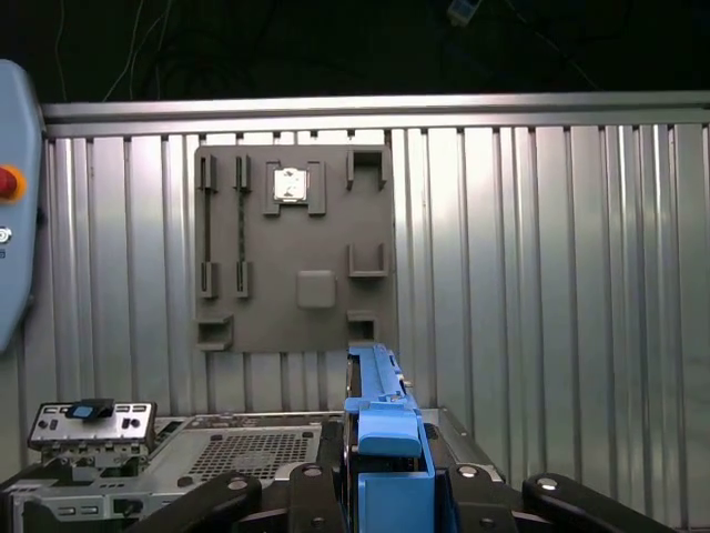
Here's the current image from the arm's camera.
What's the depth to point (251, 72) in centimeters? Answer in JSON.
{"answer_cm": 129.2}
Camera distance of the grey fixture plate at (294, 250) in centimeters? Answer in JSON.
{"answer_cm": 45.9}
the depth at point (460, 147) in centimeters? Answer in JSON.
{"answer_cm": 47.7}
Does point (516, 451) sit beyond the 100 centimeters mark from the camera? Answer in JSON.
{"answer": false}
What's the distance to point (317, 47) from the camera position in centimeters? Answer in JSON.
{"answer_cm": 129.6}
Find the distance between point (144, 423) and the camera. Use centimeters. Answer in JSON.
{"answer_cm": 33.4}
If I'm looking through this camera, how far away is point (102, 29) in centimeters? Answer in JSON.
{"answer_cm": 128.8}
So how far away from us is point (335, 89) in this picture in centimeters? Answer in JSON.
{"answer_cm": 130.2}
